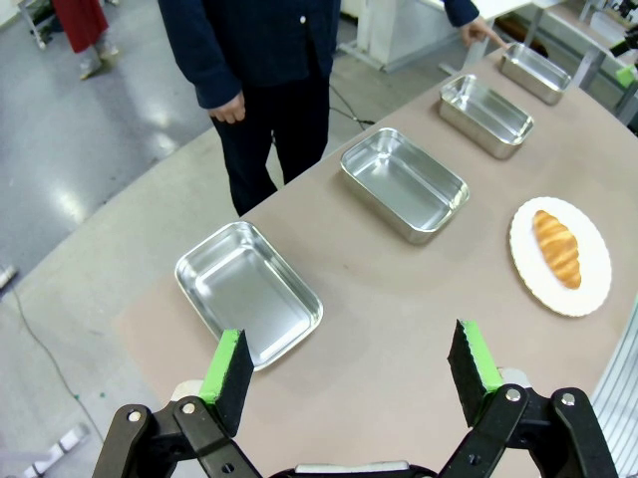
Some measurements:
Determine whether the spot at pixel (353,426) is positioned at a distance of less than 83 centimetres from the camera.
yes

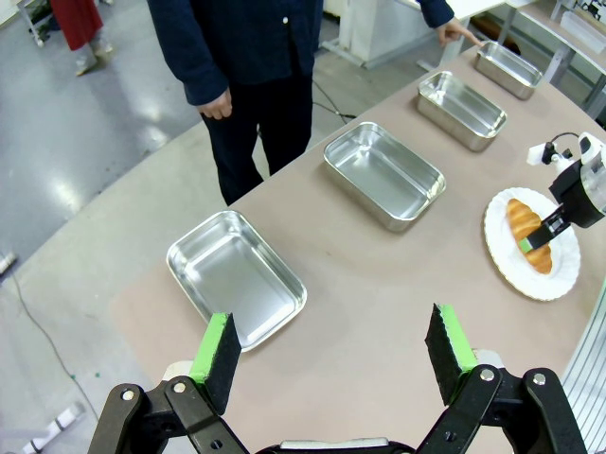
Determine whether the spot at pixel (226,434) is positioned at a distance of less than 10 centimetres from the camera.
yes

